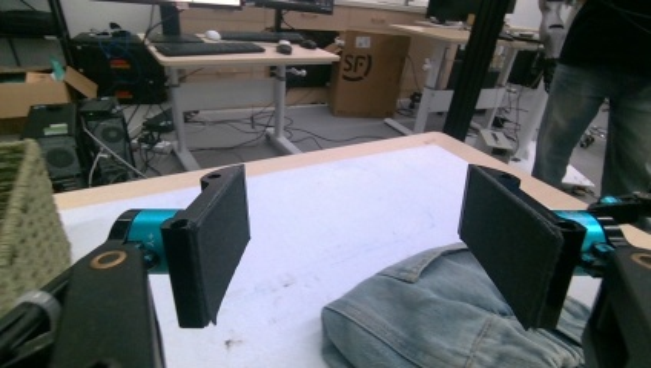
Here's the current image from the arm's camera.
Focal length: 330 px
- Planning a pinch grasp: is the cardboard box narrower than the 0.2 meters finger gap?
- no
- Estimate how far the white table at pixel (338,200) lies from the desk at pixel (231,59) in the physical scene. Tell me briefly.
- Just about 1.10 meters.
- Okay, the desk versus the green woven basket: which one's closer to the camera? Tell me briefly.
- The green woven basket.
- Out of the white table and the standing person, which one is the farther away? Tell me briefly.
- The standing person, by depth.
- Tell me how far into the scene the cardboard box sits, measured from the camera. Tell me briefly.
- Looks like 2.62 meters.
